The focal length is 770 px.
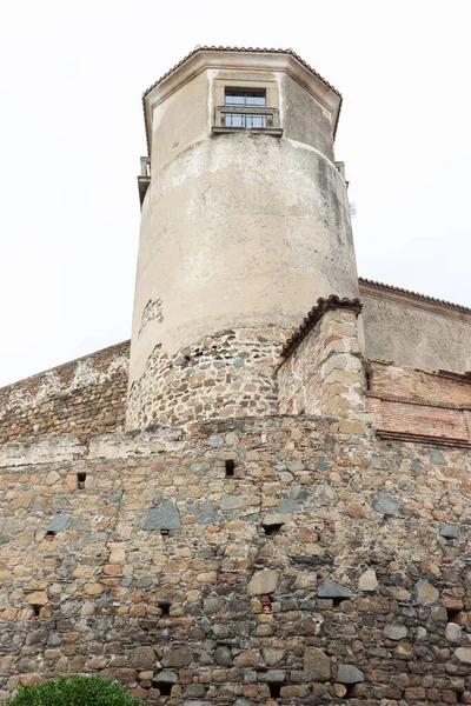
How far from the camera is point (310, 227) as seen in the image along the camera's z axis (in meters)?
13.2

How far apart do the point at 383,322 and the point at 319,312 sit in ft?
26.6

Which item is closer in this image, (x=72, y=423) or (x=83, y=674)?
(x=83, y=674)

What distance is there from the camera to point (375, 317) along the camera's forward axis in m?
17.4

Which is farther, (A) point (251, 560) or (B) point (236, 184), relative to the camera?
(B) point (236, 184)

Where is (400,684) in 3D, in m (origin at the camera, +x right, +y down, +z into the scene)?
(1.61, 3.22, 7.44)

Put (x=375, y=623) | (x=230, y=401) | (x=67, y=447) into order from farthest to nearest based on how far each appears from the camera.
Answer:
(x=230, y=401) → (x=67, y=447) → (x=375, y=623)

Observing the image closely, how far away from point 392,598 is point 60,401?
1132 cm

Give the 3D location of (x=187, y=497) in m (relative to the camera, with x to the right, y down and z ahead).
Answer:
(-0.54, 1.64, 8.70)

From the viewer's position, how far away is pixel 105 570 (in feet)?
27.6

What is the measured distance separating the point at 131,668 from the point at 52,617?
3.69 ft

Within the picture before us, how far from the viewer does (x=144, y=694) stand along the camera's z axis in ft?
24.7

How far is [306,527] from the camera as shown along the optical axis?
26.8ft

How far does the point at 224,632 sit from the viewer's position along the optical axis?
7719 millimetres

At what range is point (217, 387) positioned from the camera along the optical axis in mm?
11648

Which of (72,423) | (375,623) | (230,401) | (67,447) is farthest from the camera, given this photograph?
(72,423)

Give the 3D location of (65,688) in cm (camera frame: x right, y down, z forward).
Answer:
(-151, 297, 678)

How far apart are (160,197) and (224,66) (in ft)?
9.86

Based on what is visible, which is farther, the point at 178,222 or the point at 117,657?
the point at 178,222

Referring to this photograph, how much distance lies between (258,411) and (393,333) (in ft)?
23.4

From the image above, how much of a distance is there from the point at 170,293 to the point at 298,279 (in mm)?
2160

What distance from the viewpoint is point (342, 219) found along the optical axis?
1408 centimetres

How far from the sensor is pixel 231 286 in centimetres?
1238
